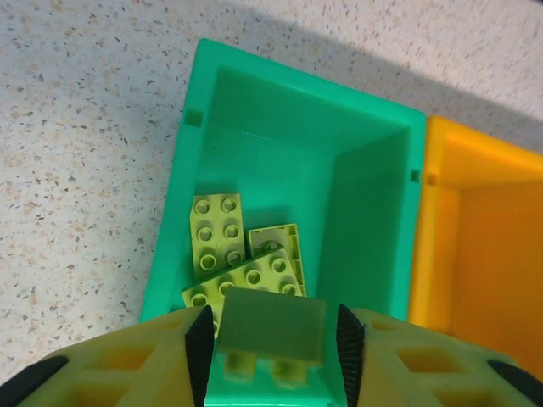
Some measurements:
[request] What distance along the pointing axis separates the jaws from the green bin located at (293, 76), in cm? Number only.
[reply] 9.2
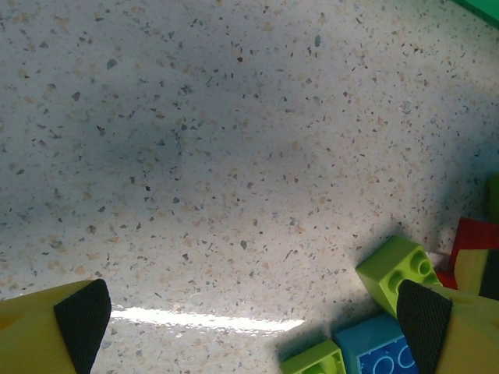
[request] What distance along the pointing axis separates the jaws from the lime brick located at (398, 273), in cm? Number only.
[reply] 5.1
